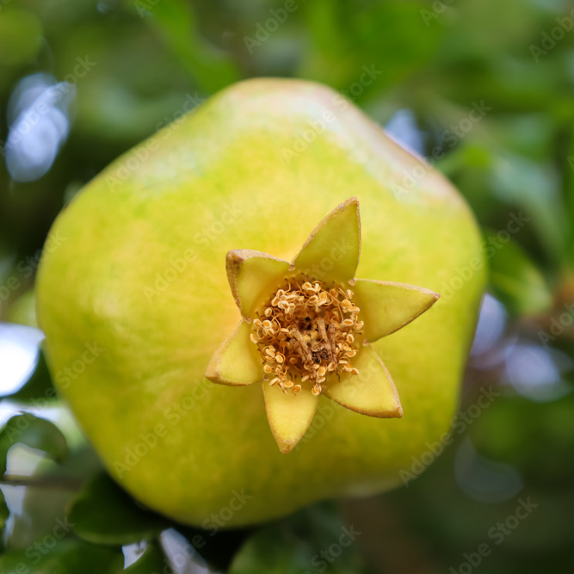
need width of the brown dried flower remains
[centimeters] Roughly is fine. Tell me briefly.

Around 2 centimetres across.

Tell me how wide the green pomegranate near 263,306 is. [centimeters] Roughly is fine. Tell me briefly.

About 8 centimetres, judging by the image.

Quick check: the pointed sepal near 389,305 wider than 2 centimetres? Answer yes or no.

No

